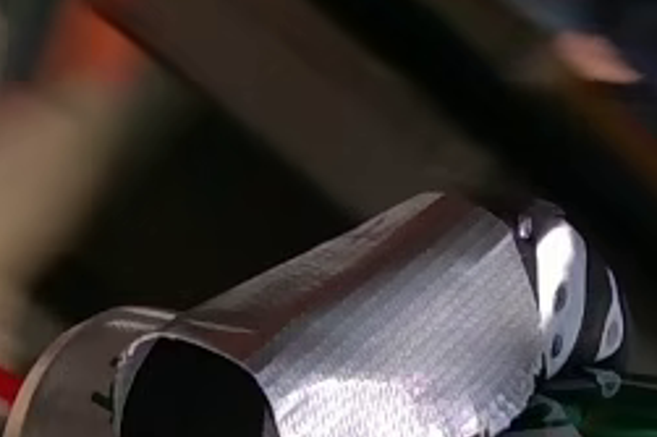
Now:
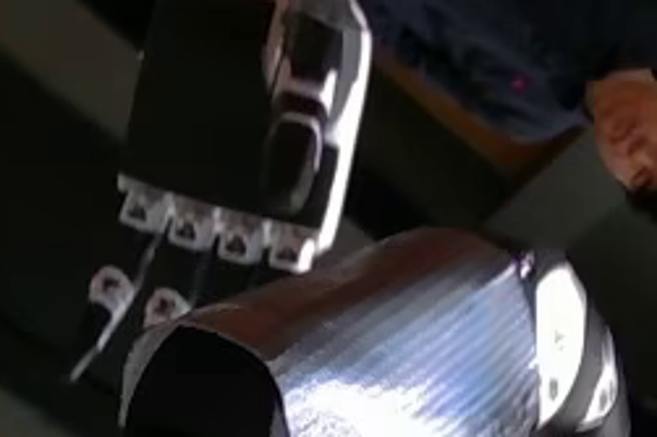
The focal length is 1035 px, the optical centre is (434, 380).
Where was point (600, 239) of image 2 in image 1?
out of view
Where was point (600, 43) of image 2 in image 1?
out of view
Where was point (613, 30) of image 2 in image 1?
out of view
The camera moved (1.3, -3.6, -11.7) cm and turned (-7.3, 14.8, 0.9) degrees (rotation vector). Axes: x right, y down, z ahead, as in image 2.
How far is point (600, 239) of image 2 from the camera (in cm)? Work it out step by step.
Match in image 1: out of view, so can't triangulate
Depth ≈ 250.8 cm
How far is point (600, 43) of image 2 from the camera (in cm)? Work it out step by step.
Match in image 1: out of view, so can't triangulate
Depth ≈ 161.8 cm
